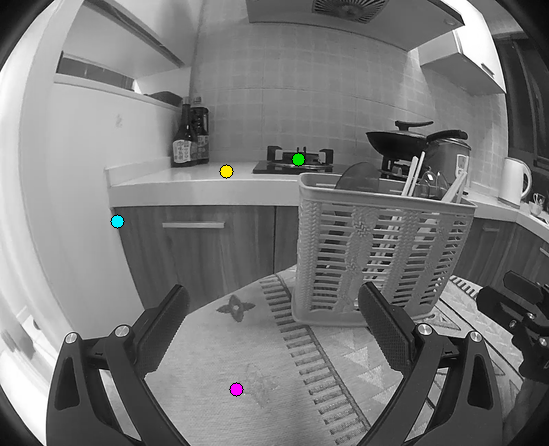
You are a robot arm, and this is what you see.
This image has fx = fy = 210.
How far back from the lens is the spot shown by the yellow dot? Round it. 54 centimeters
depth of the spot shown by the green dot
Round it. 64 centimeters
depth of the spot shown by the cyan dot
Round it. 42 centimeters
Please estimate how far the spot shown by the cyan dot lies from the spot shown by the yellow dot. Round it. 31 centimeters
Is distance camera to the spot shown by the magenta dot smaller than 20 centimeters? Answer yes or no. yes
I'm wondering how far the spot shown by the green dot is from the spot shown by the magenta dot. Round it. 62 centimeters
